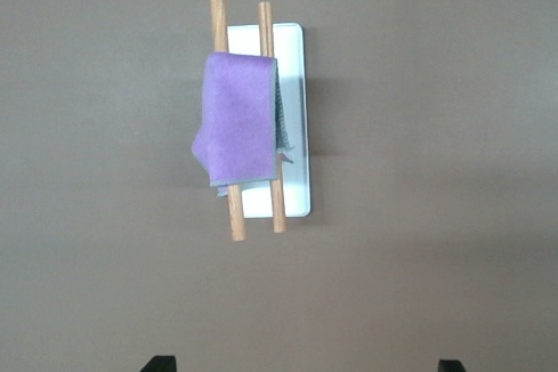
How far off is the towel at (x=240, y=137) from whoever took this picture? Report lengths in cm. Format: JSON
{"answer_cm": 44}

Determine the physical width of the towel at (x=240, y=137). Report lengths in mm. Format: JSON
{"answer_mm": 88}

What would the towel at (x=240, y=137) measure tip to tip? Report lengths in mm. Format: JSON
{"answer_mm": 128}

